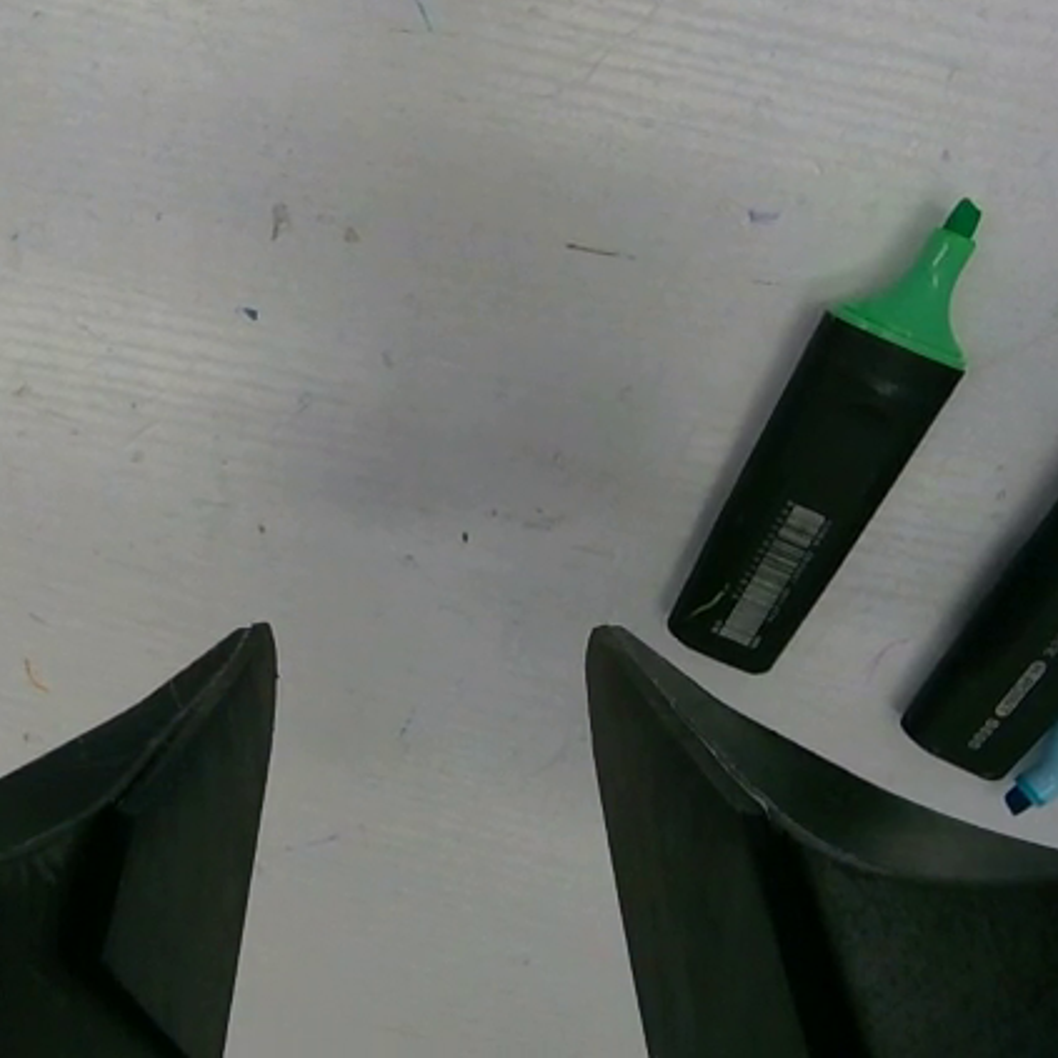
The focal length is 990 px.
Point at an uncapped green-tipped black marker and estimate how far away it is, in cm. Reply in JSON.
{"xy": [819, 483], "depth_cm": 18.7}
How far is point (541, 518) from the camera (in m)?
0.21
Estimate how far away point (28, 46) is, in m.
0.20
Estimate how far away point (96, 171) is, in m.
0.20
